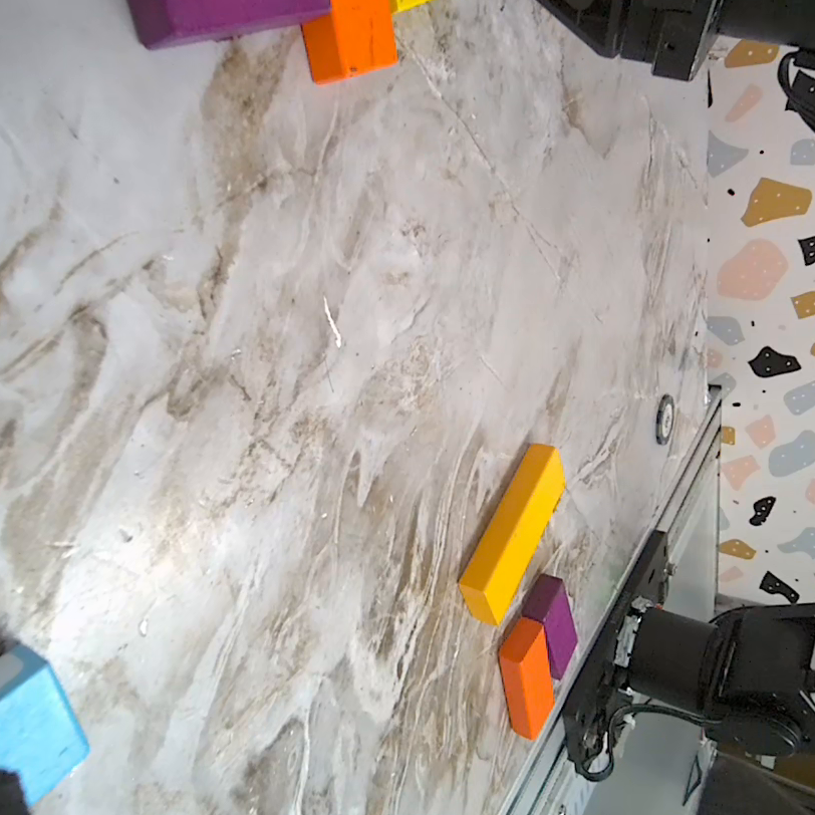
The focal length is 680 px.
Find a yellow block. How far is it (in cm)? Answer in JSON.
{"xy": [500, 561], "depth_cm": 32.7}
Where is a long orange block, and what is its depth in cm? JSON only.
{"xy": [527, 653], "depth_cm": 36.6}
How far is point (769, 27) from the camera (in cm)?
22.1
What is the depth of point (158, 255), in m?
0.18
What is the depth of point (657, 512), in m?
0.59
